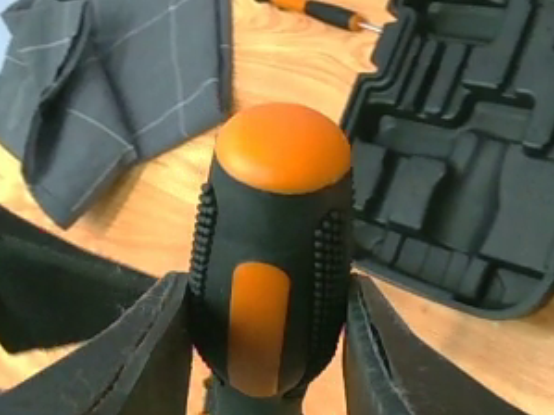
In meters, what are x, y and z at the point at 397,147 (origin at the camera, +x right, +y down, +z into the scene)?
(0.069, -0.035, 0.412)

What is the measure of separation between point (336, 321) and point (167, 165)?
421 millimetres

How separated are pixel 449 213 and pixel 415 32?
110mm

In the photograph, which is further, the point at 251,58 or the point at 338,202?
the point at 251,58

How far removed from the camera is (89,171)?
53.9 cm

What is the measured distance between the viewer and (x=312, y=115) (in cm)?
12.3

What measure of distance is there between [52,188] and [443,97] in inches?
11.90

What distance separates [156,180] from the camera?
1.789 feet

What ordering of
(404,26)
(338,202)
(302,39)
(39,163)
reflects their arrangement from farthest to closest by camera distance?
(39,163) → (302,39) → (404,26) → (338,202)

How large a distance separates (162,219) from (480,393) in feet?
1.492

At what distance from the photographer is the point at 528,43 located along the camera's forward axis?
0.369m

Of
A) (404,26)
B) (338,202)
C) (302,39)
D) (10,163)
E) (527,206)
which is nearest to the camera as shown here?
(338,202)

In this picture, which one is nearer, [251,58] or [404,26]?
[404,26]

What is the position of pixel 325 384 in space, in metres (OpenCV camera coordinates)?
(0.027, 0.100, 0.407)

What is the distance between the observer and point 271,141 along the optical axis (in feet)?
0.383

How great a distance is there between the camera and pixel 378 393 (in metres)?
0.088

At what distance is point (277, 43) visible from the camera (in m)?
0.515

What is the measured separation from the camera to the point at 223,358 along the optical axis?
0.452 feet

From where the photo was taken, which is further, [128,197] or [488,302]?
[128,197]

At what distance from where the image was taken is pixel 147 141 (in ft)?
1.818

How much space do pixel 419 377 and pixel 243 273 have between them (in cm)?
4.1

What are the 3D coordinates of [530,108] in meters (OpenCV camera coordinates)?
(0.131, -0.051, 0.368)

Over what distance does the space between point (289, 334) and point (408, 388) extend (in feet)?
0.150
